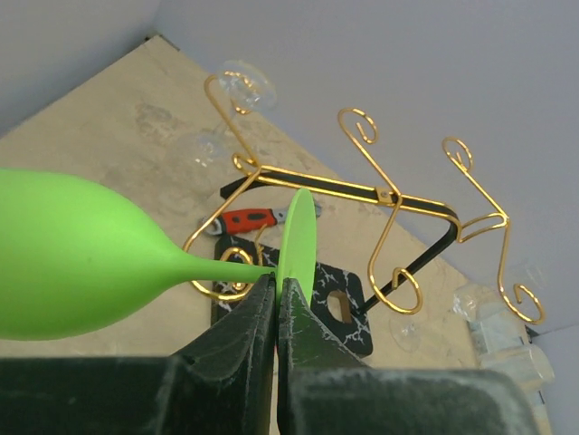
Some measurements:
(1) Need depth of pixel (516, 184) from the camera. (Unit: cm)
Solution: About 75.0 centimetres
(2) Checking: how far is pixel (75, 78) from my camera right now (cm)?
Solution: About 56.1 centimetres
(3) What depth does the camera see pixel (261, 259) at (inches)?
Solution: About 21.8 inches
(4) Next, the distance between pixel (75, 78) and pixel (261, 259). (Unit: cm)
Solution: About 37.1 centimetres
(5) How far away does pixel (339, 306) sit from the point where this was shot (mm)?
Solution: About 614 millimetres
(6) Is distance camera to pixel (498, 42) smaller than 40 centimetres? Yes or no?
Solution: No
